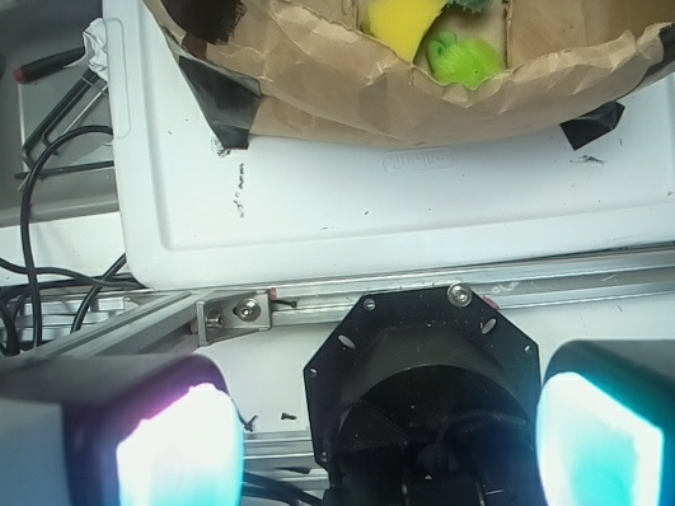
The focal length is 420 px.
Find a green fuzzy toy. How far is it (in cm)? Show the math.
Pixel: (467, 59)
Edge pixels: (426, 55), (504, 67)
Apparent size = √((504 - 426)² + (67 - 55)²) = 79 px
Actual size ≈ 5.2 cm
Distance from the camera = focal length · actual size / apparent size = 420 · 5.2 / 79 = 27.6 cm
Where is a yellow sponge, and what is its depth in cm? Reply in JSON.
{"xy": [403, 14], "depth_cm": 25.8}
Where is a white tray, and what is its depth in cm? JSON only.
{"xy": [406, 196], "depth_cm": 28.8}
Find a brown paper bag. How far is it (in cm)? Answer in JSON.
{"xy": [369, 88], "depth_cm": 16.4}
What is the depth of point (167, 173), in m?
0.296
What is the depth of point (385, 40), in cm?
25.9
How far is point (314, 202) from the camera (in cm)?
29.2
